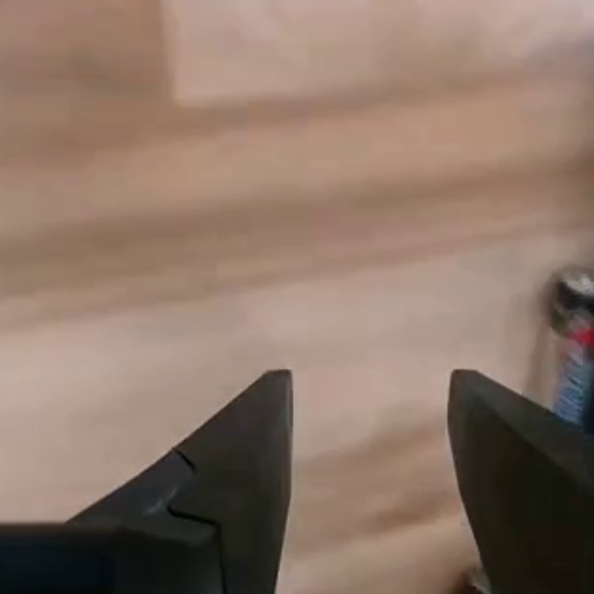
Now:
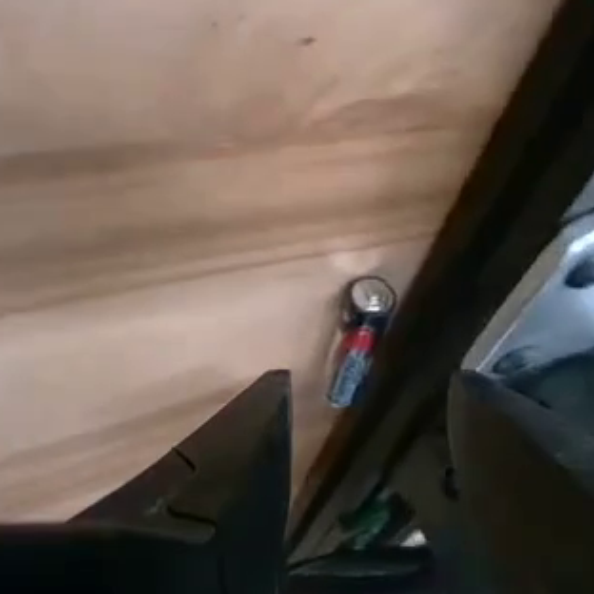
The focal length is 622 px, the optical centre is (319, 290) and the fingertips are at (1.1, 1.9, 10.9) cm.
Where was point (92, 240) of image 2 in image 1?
[327, 202]
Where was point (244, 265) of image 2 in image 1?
[458, 235]
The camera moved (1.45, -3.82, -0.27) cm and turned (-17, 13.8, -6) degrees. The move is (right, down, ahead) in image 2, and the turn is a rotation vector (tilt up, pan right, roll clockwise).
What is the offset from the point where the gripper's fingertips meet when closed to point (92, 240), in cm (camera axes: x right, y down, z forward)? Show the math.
Same point in image 1: (327, 202)
Lens distortion: small
With the camera's turn undone = (327, 202) rotated by (17, -13.8, 6) degrees = (188, -13)
Shift in y = -13 − 240 = -253 px
Pixels from centre = -13 − 290 = -303 px
Depth = (focal length × move down − pixels from centre × move ahead) / shift = (622 × (-3.82) − (-303) × (-0.27)) / (-253) = (-2376.04 − 81.81) / (-253) = -2457.85 / (-253) = 9.7 cm
Right of the camera = (x − centre x) × depth / focal length = (92 − 319) × 9.7 / 622 = -3.5 cm
Down from the camera = (y − centre y) × depth / focal length = (240 − 290) × 9.7 / 622 = -0.8 cm
Offset = (right, down, depth) − fingertips = (-3.5, -0.8, 9.7) − (1.1, 1.9, 10.9) = (-4.6, -2.7, -1.2) cm
Between the fingers? no
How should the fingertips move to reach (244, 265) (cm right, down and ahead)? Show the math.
Same point in image 1: (458, 235)
Lens distortion: small
With the camera's turn undone = (458, 235) rotated by (17, -13.8, 6) degrees = (325, 50)
Shift in y = 50 − 265 = -215 px
Pixels from centre = 50 − 290 = -240 px
Depth = (focal length × move down − pixels from centre × move ahead) / shift = (622 × (-3.82) − (-240) × (-0.27)) / (-215) = (-2376.04 − 64.8) / (-215) = -2440.84 / (-215) = 11.4 cm
Right of the camera = (x − centre x) × depth / focal length = (244 − 319) × 11.4 / 622 = -1.4 cm
Down from the camera = (y − centre y) × depth / focal length = (265 − 290) × 11.4 / 622 = -0.5 cm
Offset = (right, down, depth) − fingertips = (-1.4, -0.5, 11.4) − (1.1, 1.9, 10.9) = (-2.5, -2.4, 0.5) cm
Between the fingers? no
